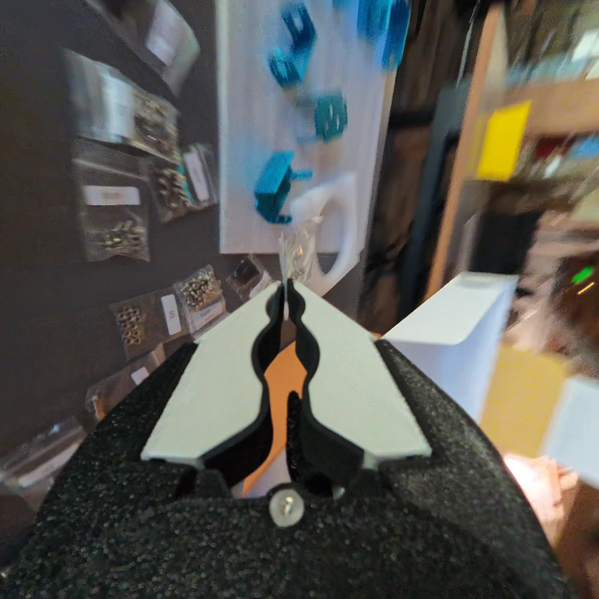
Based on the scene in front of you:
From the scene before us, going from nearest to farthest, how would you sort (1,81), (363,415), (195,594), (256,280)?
(195,594), (363,415), (1,81), (256,280)

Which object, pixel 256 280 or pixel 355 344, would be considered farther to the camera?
pixel 256 280

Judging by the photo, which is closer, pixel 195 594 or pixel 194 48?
pixel 195 594

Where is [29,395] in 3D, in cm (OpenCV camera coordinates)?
(-15.0, 5.4, 15.9)

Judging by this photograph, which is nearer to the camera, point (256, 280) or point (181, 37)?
point (181, 37)

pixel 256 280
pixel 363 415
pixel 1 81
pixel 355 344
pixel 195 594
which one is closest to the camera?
pixel 195 594

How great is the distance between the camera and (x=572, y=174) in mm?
3258

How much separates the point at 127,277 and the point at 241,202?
0.111 meters

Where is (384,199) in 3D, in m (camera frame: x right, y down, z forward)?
(0.655, -0.761, 2.418)

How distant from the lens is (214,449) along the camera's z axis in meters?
0.062

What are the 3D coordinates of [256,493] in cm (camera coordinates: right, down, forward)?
(-4.3, 19.2, 28.5)

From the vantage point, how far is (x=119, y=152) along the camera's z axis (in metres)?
0.178

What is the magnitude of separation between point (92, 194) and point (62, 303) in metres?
0.063

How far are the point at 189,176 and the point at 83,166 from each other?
6.7 centimetres

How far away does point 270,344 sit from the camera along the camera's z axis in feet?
0.337

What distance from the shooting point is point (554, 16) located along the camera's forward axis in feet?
9.851

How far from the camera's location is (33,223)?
0.494 ft

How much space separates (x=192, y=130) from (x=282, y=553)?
0.792 feet

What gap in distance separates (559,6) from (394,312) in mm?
3108

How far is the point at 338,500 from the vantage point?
0.051 meters

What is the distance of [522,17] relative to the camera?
308.4 centimetres

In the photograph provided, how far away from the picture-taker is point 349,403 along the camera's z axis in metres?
0.074

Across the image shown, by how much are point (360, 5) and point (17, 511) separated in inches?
20.44
